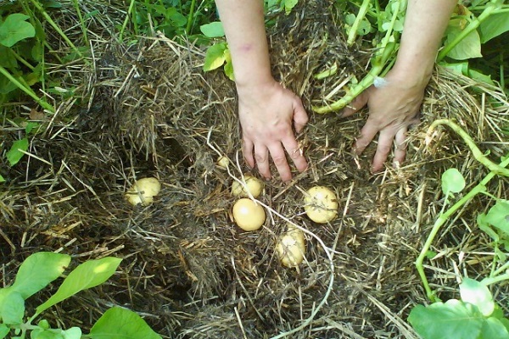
**Please estimate how far the broad green leaf at (83,280) lies from the dug-up potato at (291,247). Tell me briefly.**
I'd say 34.8 cm.

**Could you tell me the width of the dug-up potato at (291,247)? Tell me briefly.**
Close to 4.5 cm.

**I want to know how far the broad green leaf at (83,280) is from the camera. Tell me briefly.**
It's about 99.8 cm away.

**distance from camera to the dug-up potato at (291,247)? Tell me briefly.**
I'd say 121.4 cm.

